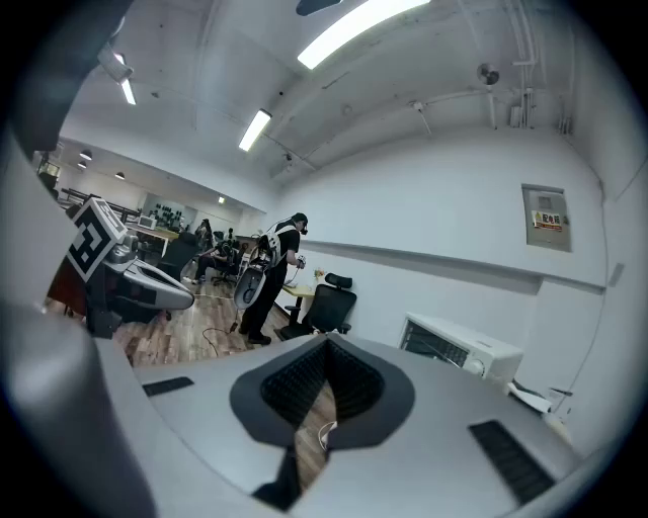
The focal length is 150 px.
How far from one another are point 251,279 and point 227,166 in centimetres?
353.8

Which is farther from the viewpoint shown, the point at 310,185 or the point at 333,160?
the point at 310,185

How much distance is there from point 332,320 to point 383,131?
257.9cm

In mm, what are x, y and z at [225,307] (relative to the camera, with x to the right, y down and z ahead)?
(-1771, 840, 2321)

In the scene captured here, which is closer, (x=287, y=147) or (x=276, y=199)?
(x=287, y=147)

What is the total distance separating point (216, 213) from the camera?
15.544 feet

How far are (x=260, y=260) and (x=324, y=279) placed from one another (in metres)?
0.87

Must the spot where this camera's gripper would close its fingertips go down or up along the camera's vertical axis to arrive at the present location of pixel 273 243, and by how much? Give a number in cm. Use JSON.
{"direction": "up", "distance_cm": 21.8}

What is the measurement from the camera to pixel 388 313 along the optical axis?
59.21 inches

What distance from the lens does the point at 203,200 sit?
4330 mm

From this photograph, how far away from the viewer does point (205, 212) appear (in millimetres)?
4464

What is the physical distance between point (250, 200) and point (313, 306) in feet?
11.44

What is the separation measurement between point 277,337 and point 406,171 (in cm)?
275.0

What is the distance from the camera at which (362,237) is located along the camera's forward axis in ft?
5.92

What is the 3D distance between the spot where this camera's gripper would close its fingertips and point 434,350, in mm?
803

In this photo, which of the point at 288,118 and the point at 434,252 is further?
the point at 288,118

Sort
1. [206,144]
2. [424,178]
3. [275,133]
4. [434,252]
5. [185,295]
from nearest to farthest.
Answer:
1. [185,295]
2. [434,252]
3. [424,178]
4. [275,133]
5. [206,144]

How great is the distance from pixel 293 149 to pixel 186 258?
2.80 metres

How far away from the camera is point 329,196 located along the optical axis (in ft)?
8.12

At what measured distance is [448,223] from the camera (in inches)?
44.83

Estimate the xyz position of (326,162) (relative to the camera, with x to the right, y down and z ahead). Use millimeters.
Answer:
(-3, -1917, 2728)

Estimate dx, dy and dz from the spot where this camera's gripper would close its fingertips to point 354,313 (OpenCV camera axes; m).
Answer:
(0.353, 0.611, 1.691)

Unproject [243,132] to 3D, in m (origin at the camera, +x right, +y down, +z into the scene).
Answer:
(-1.714, -2.625, 2.375)

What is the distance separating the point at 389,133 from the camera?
5.467ft

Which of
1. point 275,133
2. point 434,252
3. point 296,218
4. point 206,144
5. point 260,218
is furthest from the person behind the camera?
point 260,218

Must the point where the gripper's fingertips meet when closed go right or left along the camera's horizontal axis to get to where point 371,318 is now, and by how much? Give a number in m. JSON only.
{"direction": "right", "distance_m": 0.509}

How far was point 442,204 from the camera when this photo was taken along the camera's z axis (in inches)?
47.01
